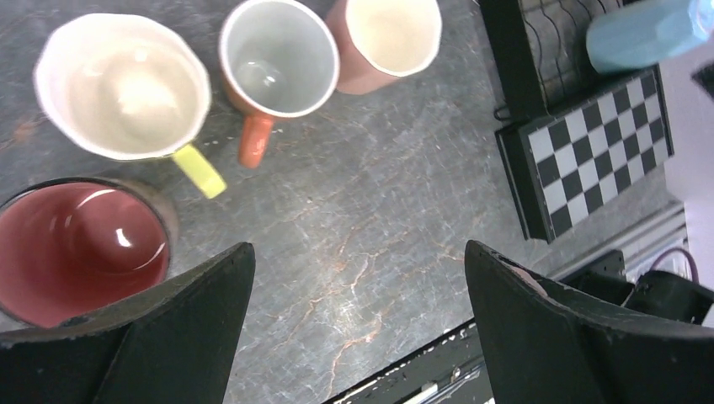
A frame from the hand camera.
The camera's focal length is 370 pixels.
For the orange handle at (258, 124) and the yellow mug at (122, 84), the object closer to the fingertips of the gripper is the orange handle.
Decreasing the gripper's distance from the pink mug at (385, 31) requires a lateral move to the right.
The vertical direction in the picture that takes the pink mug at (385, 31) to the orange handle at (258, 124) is down.
